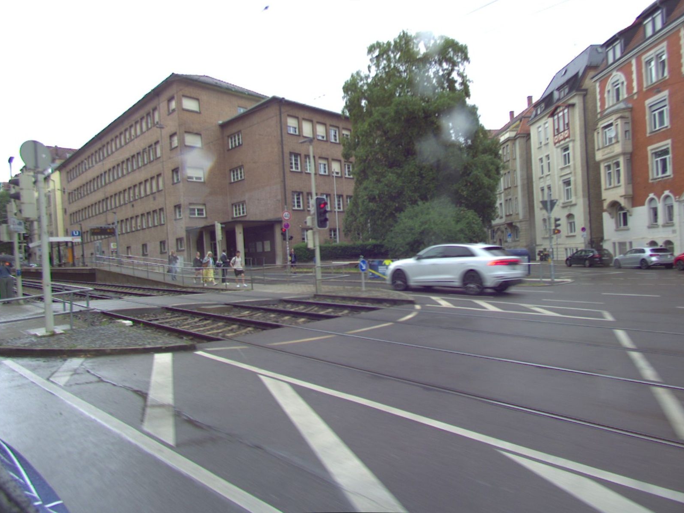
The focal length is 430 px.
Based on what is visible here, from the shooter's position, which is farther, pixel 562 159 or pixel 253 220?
pixel 562 159

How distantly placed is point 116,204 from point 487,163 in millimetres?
47644

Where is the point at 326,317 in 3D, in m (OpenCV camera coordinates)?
(-0.37, 1.43, 10.33)

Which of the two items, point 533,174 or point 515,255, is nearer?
point 515,255

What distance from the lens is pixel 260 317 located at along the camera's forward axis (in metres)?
11.0

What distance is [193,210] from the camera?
49322 millimetres

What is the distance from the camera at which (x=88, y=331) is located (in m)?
8.45

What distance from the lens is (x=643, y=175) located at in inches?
1289

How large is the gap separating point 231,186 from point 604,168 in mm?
34682

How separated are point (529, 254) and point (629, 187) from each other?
2879 centimetres

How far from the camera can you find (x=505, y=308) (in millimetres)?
9757

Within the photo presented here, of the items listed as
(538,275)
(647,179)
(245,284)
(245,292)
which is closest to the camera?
(538,275)

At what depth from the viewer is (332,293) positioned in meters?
13.6

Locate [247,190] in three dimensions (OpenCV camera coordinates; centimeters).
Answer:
(-900, -609, 4117)

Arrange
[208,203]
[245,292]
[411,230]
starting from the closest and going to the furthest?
1. [245,292]
2. [411,230]
3. [208,203]

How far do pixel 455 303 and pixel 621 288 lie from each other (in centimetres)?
755

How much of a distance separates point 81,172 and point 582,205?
223ft

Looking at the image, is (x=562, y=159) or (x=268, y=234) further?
(x=562, y=159)

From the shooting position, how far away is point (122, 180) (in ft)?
172

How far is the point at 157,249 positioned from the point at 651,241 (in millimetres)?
45276

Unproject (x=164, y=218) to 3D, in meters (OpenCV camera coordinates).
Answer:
(-17.90, -3.71, 43.84)

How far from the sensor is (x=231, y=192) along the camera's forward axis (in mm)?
43246

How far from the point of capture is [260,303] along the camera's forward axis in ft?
45.3
